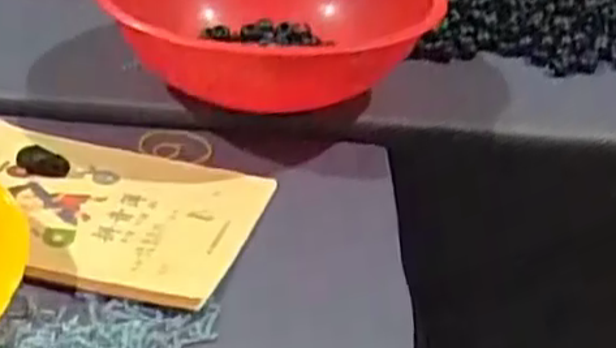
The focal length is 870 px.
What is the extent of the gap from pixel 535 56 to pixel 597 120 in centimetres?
11.0

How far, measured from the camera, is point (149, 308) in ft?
1.495

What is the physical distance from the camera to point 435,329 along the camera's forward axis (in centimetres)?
73.0

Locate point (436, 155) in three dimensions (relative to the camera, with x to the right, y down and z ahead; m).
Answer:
(0.090, -0.013, 0.612)

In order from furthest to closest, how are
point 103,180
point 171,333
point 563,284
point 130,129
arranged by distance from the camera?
1. point 563,284
2. point 130,129
3. point 103,180
4. point 171,333

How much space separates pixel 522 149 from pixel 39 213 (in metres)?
0.340

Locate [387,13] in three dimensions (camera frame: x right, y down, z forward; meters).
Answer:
(0.065, -0.132, 0.719)

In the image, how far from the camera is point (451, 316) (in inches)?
28.39

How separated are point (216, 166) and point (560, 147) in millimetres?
251

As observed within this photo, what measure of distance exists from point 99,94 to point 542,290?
39.0cm

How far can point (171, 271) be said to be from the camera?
19.41 inches

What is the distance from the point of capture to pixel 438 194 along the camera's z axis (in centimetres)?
63.7

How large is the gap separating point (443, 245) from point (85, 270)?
298 millimetres

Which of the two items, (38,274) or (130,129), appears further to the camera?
(130,129)

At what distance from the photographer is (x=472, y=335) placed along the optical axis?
0.738 meters

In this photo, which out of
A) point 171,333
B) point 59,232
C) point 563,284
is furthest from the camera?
point 563,284

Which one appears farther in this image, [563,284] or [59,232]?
[563,284]

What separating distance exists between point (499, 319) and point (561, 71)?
21.2cm

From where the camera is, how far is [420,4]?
2.432 ft

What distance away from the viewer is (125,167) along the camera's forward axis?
577mm

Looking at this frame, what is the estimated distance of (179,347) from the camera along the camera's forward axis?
43.9 centimetres

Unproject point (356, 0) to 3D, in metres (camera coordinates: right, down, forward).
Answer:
(0.038, -0.137, 0.688)
